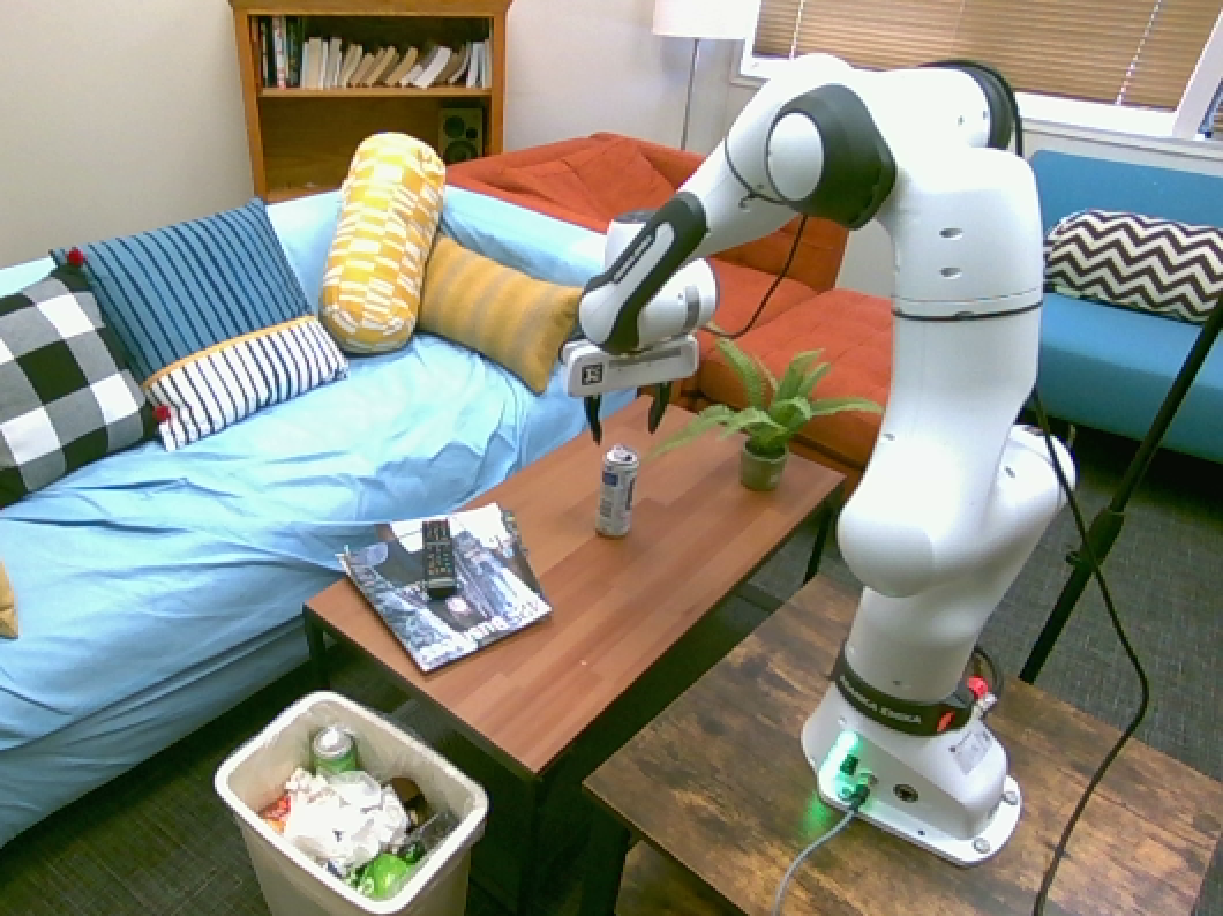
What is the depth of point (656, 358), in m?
1.285
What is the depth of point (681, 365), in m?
1.303
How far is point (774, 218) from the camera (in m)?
0.911
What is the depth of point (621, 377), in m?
1.288
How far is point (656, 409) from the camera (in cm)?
135.1
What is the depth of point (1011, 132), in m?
0.754
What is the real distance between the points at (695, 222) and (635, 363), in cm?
36.2
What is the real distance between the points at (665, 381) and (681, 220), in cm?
40.8
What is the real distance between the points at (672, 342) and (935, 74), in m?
0.558
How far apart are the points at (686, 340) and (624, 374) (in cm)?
9.7
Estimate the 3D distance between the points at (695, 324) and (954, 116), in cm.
43.0
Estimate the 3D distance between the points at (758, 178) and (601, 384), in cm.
45.0
